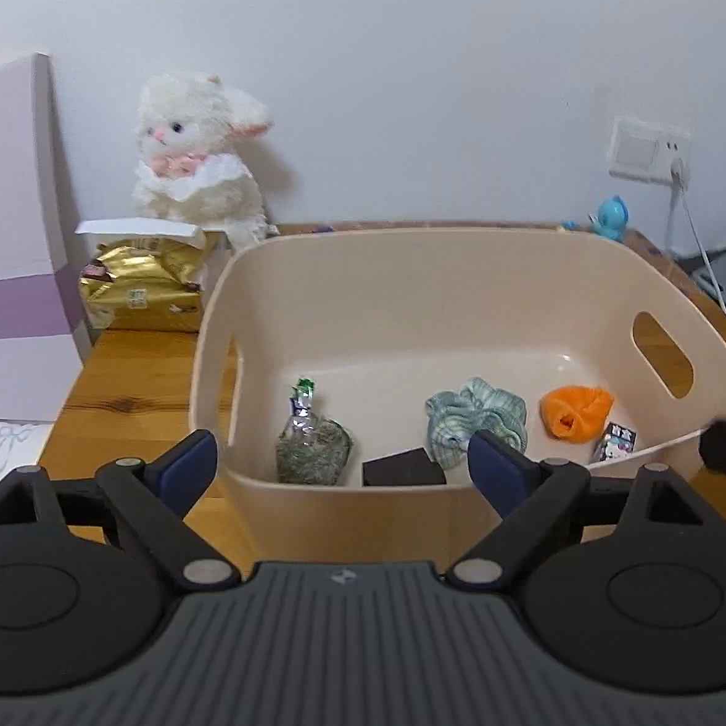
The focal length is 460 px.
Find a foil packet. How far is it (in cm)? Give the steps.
Location: (313, 450)
Opposite edges: (283, 427), (352, 448)
Apparent size = √((352 − 283)² + (448 − 427)²) = 72 px
True size ≈ 4.6 cm
Depth = focal length × true size / apparent size = 460 × 4.6 / 72 = 29.4 cm
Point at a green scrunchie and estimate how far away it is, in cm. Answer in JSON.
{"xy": [472, 411], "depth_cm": 28.5}
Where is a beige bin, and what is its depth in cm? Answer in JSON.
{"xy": [404, 295], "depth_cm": 33.3}
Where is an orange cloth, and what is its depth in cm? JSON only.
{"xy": [578, 409], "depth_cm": 29.6}
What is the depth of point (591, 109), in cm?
52.3
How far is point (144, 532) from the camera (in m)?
0.068
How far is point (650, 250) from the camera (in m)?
0.563
